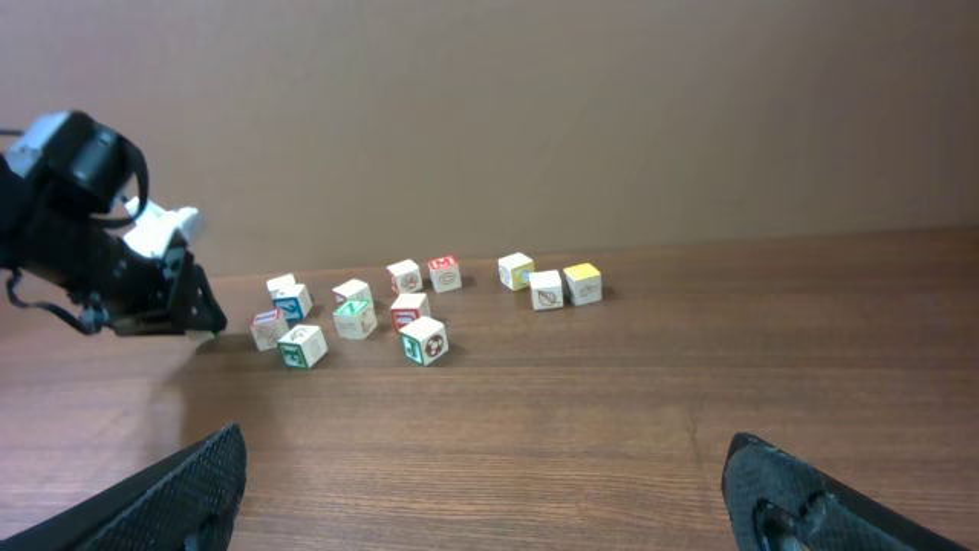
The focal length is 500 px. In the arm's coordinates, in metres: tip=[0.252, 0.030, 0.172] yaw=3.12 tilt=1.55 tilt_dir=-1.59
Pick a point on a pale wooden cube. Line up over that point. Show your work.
Pale wooden cube: at (422, 334)
Where the gripper would land: below the image
Error right in the image ~ -0.079 m
Error up in the image ~ 0.304 m
Image right, in the arm's axes = (cos(yaw), sin(yaw)) = (cos(3.12), sin(3.12)) = (-1.000, 0.022)
Image up, in the arm's axes = (-sin(yaw), cos(yaw)) = (-0.022, -1.000)
Move = error right * image right + error up * image up = -0.079 * (-1.000, 0.022) + 0.304 * (-0.022, -1.000) = (0.072, -0.306) m
Target = tip + move = (0.252, 0.030) + (0.072, -0.306) = (0.324, -0.276) m
Distance to move = sqrt(0.072**2 + (-0.306)**2) = 0.314 m
Lined up to begin with (within 0.02 m)? 0.314 >= 0.02, so no
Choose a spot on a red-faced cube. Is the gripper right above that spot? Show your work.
Red-faced cube: at (409, 306)
Where the gripper would land: below the image
Error right in the image ~ -0.098 m
Error up in the image ~ 0.355 m
Image right, in the arm's axes = (cos(yaw), sin(yaw)) = (cos(3.12), sin(3.12)) = (-1.000, 0.022)
Image up, in the arm's axes = (-sin(yaw), cos(yaw)) = (-0.022, -1.000)
Move = error right * image right + error up * image up = -0.098 * (-1.000, 0.022) + 0.355 * (-0.022, -1.000) = (0.090, -0.357) m
Target = tip + move = (0.252, 0.030) + (0.090, -0.357) = (0.342, -0.327) m
Distance to move = sqrt(0.090**2 + (-0.357)**2) = 0.368 m
Lined up (within 0.02 m)? 0.368 >= 0.02, so no
